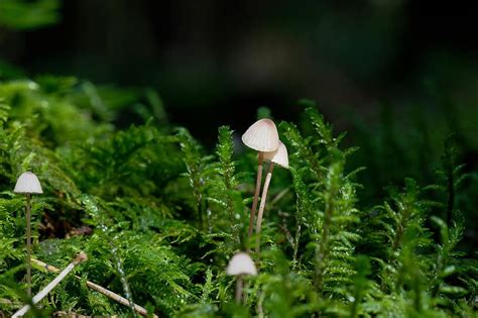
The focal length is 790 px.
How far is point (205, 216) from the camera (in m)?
0.314
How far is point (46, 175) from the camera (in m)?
0.318
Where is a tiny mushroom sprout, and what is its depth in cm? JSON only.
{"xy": [261, 144], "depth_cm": 26.2}
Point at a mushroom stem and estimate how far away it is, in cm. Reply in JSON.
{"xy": [28, 243], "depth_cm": 25.4}
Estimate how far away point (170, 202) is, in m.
0.337
